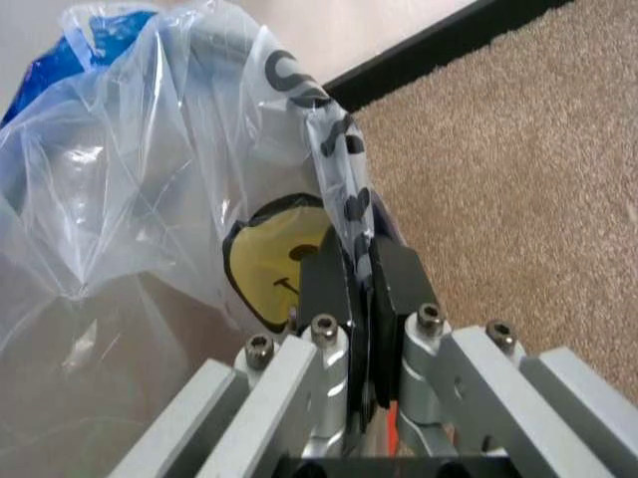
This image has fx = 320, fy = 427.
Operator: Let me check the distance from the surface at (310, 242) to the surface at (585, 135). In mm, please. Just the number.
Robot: 360
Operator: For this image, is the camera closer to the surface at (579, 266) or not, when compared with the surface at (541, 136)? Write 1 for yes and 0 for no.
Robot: 1
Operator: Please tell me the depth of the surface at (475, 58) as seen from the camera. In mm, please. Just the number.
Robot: 414
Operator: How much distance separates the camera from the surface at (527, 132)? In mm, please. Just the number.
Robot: 361
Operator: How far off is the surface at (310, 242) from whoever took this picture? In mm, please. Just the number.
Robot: 132
